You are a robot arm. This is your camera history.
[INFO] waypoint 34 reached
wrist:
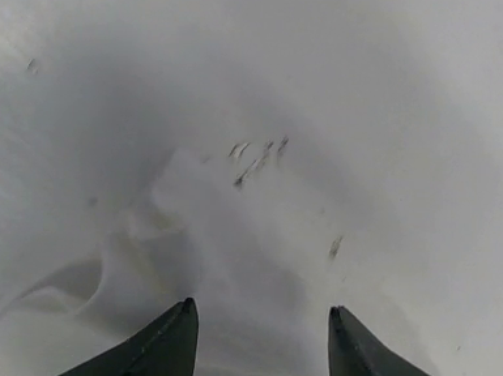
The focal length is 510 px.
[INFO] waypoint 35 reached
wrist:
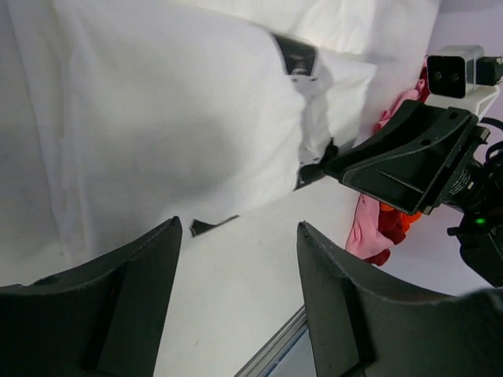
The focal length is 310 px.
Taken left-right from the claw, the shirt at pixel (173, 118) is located 3 centimeters left.
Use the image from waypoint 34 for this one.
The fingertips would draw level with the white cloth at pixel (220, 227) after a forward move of 4 centimeters.
